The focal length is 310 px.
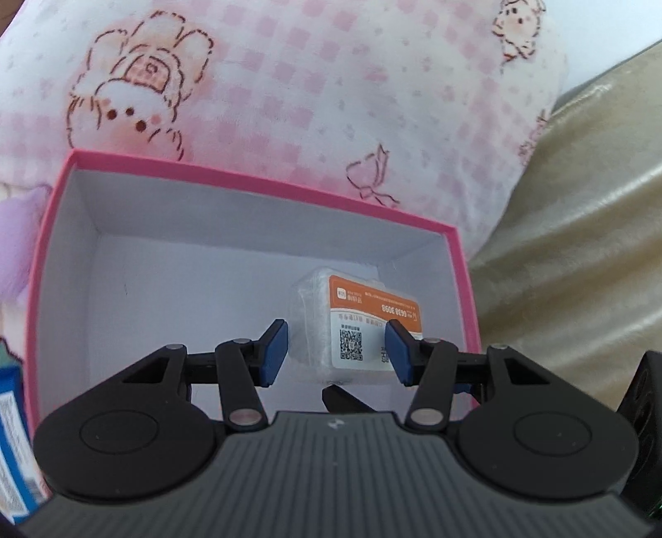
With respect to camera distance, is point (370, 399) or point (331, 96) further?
point (370, 399)

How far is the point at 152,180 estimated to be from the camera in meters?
0.148

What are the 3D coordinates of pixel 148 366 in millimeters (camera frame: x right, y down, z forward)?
(-56, 33, 77)

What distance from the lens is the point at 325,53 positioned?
0.647ft

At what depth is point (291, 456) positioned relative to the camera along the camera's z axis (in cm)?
5.0

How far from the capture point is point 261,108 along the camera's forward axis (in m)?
0.208

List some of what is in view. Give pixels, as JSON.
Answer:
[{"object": "clear plastic case", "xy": [331, 327]}]

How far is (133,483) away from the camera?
3.6 centimetres

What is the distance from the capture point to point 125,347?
0.603 ft

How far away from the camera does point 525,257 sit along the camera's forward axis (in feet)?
1.758

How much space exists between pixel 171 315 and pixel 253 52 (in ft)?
0.673

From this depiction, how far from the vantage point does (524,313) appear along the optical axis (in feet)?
1.698

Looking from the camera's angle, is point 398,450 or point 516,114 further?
point 516,114

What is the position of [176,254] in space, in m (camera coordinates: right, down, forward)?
(-0.128, -0.002, 0.230)

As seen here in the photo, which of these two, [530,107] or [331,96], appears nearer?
[331,96]

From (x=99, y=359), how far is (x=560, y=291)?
67.0 cm

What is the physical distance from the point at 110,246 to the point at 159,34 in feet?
0.541

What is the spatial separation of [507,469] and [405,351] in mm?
65
